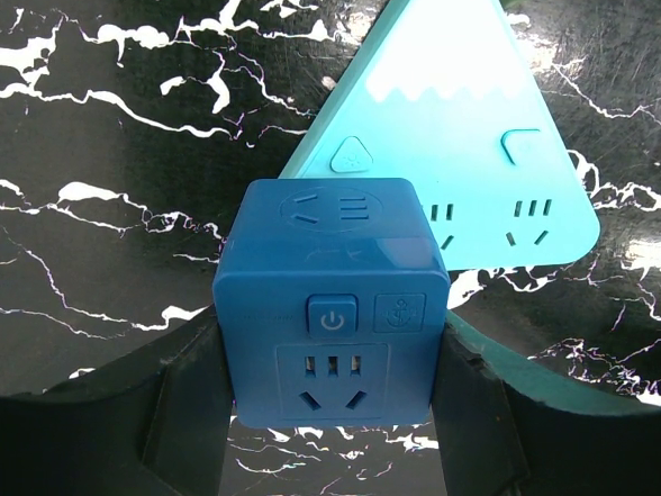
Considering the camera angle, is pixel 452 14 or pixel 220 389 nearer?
pixel 220 389

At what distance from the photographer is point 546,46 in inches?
7.62

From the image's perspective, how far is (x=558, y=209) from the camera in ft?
0.59

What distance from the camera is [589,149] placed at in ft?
0.68

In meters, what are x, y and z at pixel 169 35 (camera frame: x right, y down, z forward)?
(-0.067, -0.089, 0.185)

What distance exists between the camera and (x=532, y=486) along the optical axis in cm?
6.8

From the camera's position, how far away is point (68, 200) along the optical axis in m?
0.20

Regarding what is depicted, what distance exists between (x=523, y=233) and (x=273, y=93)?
124mm

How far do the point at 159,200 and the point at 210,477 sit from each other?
13.5 cm

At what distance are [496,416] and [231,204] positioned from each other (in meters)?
0.16

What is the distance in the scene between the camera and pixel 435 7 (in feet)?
0.47

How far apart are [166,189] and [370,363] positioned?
0.445 ft

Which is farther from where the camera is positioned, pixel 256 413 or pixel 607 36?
pixel 607 36

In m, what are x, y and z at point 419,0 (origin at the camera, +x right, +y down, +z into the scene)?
(0.029, -0.080, 0.142)

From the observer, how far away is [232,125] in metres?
0.20

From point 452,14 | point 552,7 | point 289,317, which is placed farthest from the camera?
point 552,7

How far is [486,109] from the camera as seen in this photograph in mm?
160

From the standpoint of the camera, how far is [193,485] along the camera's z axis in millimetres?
97

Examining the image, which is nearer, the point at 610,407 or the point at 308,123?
the point at 610,407

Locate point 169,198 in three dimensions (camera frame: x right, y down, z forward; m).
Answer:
(-0.075, -0.023, 0.206)

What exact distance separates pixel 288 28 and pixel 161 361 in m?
0.15

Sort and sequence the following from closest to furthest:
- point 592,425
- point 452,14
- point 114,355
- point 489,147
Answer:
1. point 592,425
2. point 452,14
3. point 489,147
4. point 114,355

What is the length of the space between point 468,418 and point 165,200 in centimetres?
16.4
